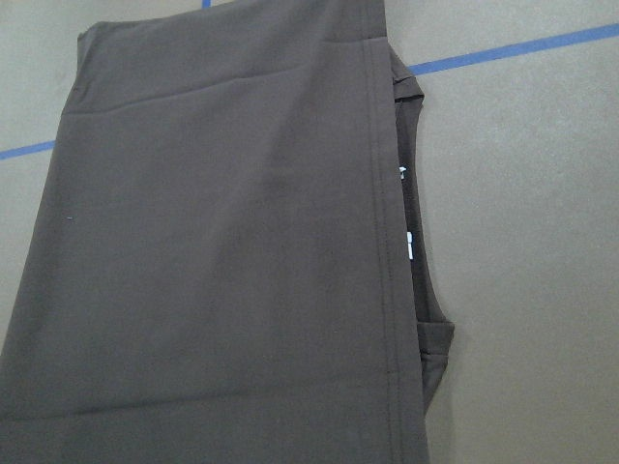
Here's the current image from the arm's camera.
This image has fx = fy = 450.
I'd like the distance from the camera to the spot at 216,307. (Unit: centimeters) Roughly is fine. 32
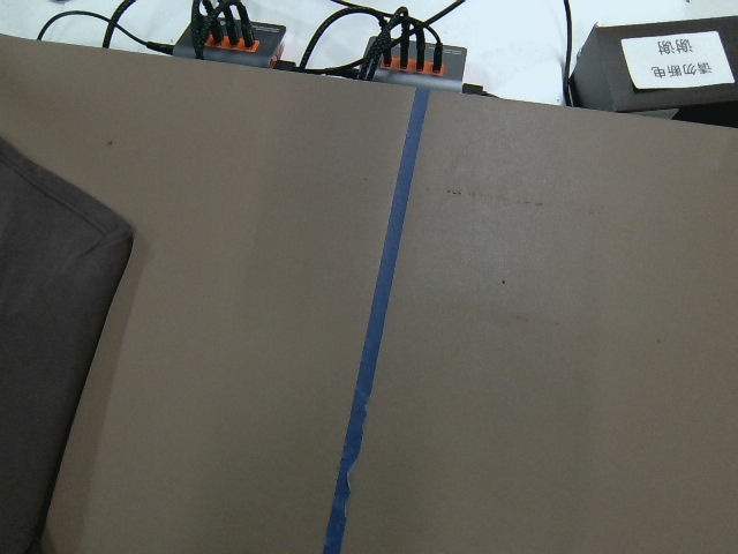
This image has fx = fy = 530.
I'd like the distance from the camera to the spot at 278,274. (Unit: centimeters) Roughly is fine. 35
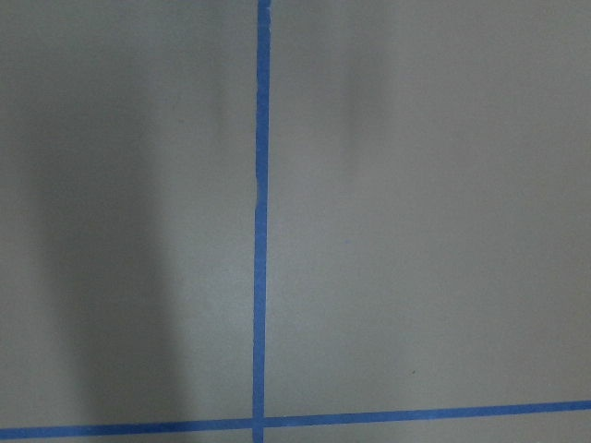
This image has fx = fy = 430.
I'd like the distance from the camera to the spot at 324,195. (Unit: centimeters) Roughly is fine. 35
